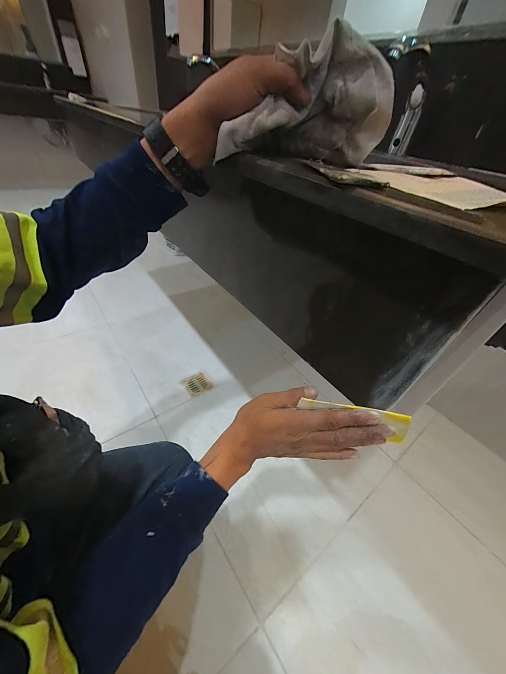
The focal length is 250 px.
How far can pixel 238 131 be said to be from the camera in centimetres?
24.9

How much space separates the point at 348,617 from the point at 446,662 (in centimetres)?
20.3

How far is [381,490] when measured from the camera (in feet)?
2.591

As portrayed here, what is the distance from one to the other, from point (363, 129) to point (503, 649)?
1.046 meters

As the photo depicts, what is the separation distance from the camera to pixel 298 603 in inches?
22.99

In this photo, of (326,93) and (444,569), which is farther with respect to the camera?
(444,569)

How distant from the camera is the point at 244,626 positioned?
0.548 metres

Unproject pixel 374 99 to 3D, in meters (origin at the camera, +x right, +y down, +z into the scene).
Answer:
(0.114, -0.224, 0.235)

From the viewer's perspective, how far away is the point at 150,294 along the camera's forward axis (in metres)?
1.450

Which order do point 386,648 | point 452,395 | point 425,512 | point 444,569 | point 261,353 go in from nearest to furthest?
point 386,648
point 444,569
point 425,512
point 452,395
point 261,353

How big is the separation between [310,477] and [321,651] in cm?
34.4

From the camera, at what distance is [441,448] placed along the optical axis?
922 mm

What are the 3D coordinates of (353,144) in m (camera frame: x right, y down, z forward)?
(0.109, -0.209, 0.271)

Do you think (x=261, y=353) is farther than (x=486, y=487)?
Yes

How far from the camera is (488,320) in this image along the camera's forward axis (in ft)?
1.945

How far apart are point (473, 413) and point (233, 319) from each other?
111.4cm

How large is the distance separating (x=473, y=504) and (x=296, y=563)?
586mm

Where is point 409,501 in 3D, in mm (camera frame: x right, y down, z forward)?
(483, 510, 774)

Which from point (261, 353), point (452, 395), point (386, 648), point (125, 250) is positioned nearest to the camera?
point (125, 250)

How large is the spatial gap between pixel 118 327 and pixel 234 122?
1.188 metres

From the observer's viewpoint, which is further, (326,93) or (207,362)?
(207,362)

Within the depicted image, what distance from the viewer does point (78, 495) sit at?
313 millimetres

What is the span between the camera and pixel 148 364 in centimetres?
108.6
